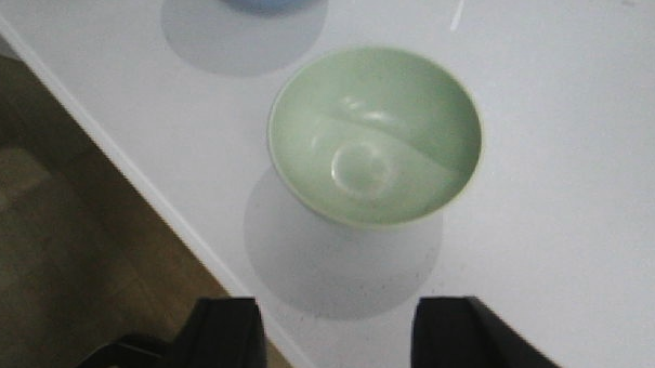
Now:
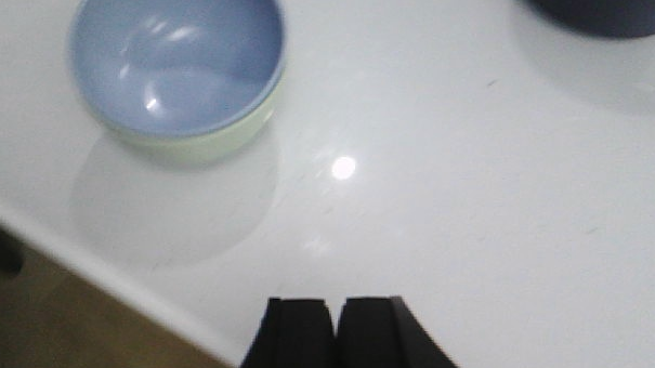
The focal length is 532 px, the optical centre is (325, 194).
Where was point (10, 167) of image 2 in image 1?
[188, 176]
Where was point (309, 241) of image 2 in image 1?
hidden
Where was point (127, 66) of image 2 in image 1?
[319, 110]
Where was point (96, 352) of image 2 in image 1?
[196, 274]
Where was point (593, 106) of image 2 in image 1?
out of view
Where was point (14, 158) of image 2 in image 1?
[193, 168]
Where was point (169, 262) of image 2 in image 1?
[311, 325]
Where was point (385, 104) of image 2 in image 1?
[575, 211]
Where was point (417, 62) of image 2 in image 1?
[625, 168]
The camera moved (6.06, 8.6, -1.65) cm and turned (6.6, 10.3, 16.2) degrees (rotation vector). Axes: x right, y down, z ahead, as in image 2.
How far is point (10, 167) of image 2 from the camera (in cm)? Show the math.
In image 1: (188, 176)
Lens distortion: small
Corrected for the turn = (188, 176) rotated by (-6.6, -10.3, -16.2) degrees = (89, 294)
Disparity in y = 294 - 167 = 127 px
Pixels from centre = 294 - 194 = 100 px
Depth = (focal length · move down - pixels from centre · move ahead) / disparity = (532 · 8.6 - 100 · (-1.65)) / 127 = (4575.2 - (-165)) / 127 = 4740.2 / 127 = 37.3 cm
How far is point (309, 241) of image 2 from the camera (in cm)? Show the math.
In image 1: hidden, so can't triangulate
Depth ≈ 35.1 cm
